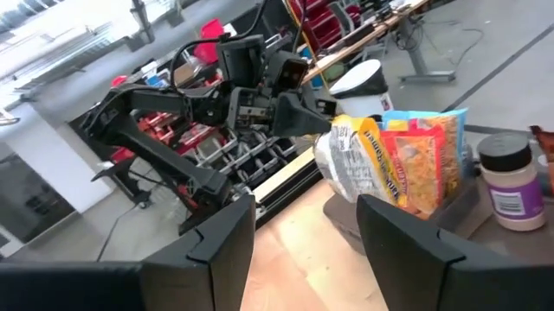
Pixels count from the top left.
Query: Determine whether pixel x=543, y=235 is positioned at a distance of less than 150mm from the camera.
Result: No
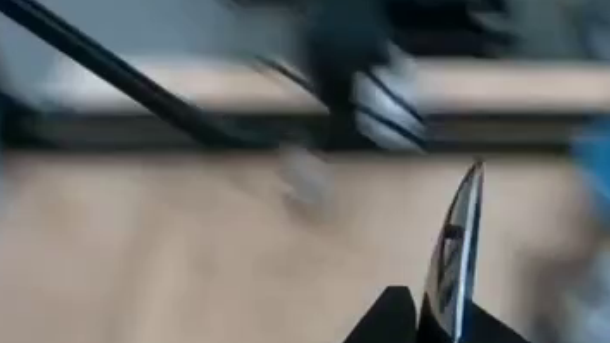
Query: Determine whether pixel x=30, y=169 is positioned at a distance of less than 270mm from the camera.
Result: No
